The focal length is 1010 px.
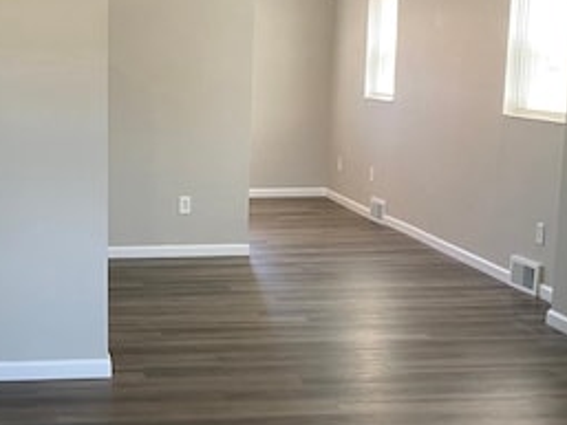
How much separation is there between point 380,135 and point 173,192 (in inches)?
95.4

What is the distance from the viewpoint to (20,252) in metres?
4.43

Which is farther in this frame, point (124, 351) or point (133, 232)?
point (133, 232)

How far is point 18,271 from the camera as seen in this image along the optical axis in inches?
175

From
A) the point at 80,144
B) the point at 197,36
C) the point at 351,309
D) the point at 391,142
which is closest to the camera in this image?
the point at 80,144

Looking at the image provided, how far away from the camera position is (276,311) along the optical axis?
5.98 m

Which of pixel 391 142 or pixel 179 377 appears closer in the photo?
pixel 179 377

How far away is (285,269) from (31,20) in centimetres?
330

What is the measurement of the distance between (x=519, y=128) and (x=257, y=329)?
230cm

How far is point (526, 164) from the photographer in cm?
664

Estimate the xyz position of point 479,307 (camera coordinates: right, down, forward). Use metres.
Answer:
(1.15, 0.57, 6.25)

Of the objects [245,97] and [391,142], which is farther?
[391,142]

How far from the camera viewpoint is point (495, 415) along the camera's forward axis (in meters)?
4.35

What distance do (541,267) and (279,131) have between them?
4382mm

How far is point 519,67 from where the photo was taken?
6805 millimetres

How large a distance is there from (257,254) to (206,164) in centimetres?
81

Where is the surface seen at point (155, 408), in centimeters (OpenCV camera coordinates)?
(-54, 84, 422)

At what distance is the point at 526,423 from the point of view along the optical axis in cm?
426

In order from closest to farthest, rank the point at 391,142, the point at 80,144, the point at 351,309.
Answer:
the point at 80,144
the point at 351,309
the point at 391,142

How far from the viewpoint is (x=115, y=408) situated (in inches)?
165

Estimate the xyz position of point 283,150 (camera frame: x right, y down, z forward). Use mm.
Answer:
(-17, -625, 10450)

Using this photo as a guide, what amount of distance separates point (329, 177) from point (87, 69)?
624 centimetres

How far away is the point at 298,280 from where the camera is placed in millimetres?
6830
